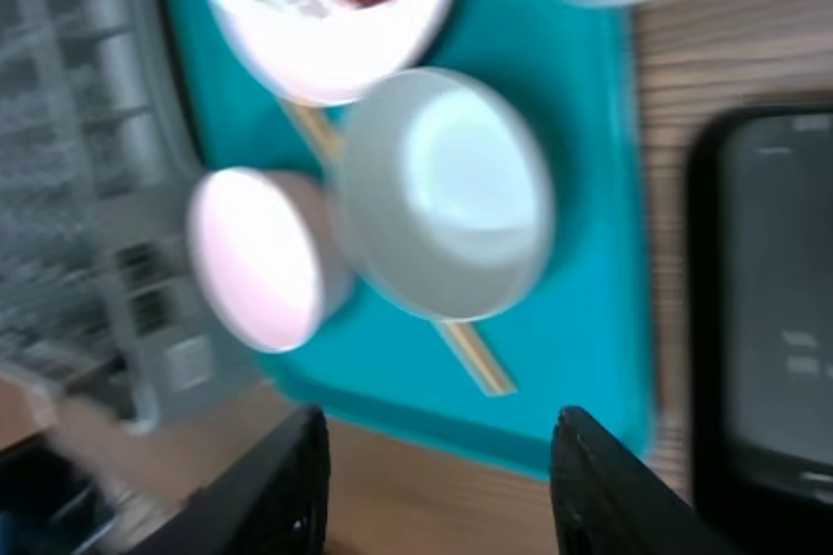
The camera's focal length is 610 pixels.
In the wrist camera view, aligning the jaws with the plate seen at column 318, row 57 takes a move of 70 millimetres to the left and 7 millimetres up.
Depth aside, aligning with the teal tray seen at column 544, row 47 needs a move of 48 millimetres to the right and 24 millimetres up.
The camera sees the plate seen at column 318, row 57 at a depth of 353 millimetres.
The gripper's remaining advance to be level with the teal tray is 217 millimetres.
